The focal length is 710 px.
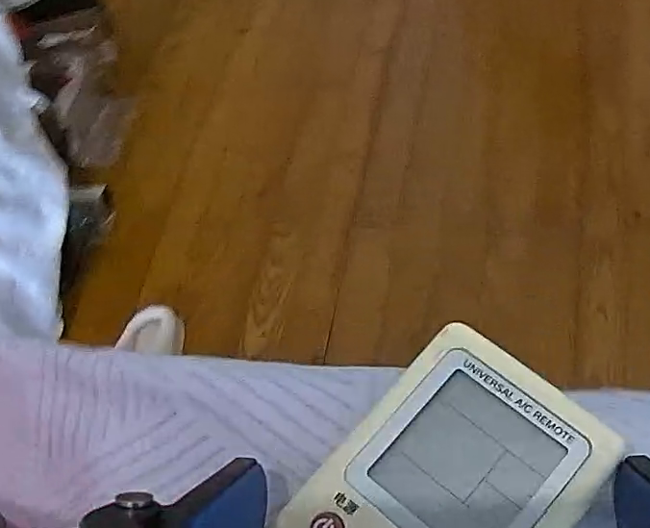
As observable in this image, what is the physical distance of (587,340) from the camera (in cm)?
90.5

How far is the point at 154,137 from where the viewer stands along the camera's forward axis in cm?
136.1

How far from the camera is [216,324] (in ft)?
3.60

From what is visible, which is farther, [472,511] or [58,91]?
[58,91]

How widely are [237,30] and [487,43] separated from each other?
53.5 centimetres

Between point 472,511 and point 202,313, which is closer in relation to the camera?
point 472,511

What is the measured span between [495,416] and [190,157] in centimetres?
122.4

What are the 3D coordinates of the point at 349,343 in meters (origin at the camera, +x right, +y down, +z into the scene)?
(0.034, 0.112, 1.008)

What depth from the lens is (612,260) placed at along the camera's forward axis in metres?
0.95

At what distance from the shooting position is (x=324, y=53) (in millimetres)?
1341

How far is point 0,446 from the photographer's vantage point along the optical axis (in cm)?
19.4

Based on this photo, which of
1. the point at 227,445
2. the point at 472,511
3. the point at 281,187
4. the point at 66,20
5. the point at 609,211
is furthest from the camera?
the point at 66,20

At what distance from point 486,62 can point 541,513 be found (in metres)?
1.18

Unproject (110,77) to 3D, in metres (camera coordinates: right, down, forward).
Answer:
(-0.471, -0.403, 1.472)

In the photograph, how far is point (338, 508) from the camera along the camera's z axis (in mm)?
131

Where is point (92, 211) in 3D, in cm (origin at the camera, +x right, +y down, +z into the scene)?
(-40.1, -9.4, 119.0)

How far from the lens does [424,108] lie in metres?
1.19

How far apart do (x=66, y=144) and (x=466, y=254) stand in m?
0.73

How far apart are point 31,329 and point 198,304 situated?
0.912 feet

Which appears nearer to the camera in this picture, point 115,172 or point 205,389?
point 205,389

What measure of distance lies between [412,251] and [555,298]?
0.735 feet

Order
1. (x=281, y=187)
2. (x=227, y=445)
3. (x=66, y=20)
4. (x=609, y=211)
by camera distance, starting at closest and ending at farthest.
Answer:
(x=227, y=445)
(x=609, y=211)
(x=281, y=187)
(x=66, y=20)

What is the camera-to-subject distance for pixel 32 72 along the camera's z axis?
127.4cm
